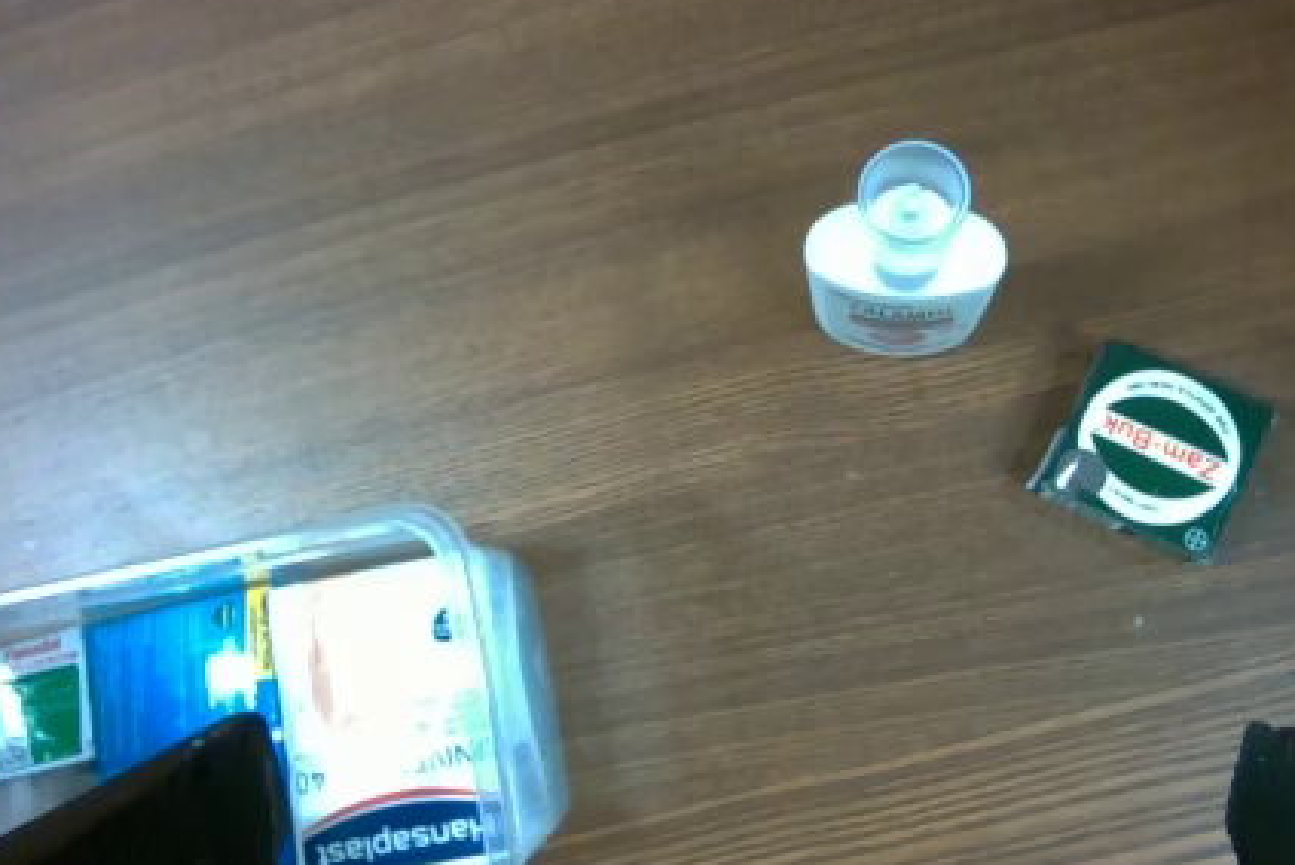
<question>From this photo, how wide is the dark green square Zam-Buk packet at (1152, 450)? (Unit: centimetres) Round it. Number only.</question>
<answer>6</answer>
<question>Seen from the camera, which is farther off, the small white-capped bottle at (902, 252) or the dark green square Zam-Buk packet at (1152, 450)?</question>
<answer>dark green square Zam-Buk packet</answer>
